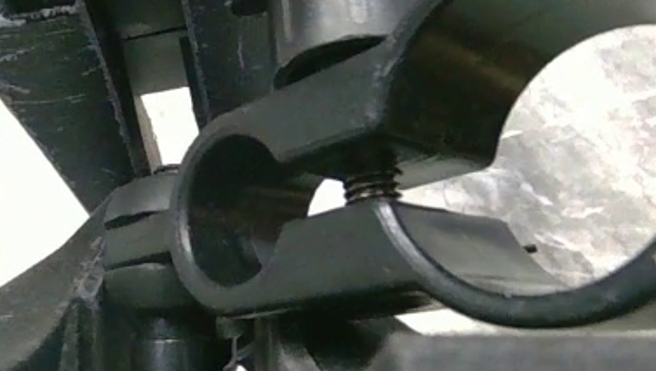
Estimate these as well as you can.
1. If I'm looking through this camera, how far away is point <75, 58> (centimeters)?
about 11.6 cm
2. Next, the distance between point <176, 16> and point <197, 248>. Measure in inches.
about 2.2 in
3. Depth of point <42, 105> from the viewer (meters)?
about 0.125 m
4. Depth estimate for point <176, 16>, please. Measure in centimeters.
about 13.6 cm
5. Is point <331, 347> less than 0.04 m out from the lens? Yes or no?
no
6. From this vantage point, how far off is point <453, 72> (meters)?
about 0.086 m
